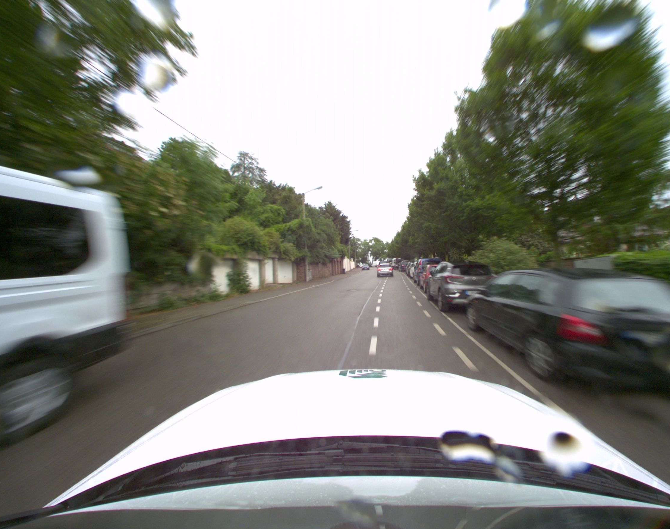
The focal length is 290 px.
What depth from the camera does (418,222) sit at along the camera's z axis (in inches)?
905

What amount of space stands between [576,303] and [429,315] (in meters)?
4.55

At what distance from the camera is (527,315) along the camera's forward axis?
391cm

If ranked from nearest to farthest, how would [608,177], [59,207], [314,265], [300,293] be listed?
1. [59,207]
2. [608,177]
3. [300,293]
4. [314,265]

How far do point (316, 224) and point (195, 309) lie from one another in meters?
22.8

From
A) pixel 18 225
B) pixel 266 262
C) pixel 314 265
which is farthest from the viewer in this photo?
pixel 314 265

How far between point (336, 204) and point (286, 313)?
56.0 metres

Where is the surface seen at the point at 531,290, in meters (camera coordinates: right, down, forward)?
(3.12, 0.42, 4.32)

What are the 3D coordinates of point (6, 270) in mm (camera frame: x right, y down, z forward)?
(-2819, 50, 2751)

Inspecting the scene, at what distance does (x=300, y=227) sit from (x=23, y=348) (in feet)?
79.8

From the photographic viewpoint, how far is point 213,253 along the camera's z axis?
15.4 m

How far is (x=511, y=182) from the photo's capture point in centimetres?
643

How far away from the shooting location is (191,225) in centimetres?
1176

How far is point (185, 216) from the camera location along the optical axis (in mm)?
9751

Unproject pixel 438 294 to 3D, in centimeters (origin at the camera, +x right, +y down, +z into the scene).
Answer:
(336, 95, 902)

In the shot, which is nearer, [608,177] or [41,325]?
[41,325]

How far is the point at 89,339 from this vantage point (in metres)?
3.44

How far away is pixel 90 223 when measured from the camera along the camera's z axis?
3.57 meters

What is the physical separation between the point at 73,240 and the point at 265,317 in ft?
18.0

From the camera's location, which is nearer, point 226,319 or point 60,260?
point 60,260

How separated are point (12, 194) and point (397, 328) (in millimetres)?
6028

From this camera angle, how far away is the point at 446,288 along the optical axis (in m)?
8.33

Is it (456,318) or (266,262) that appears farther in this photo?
(266,262)
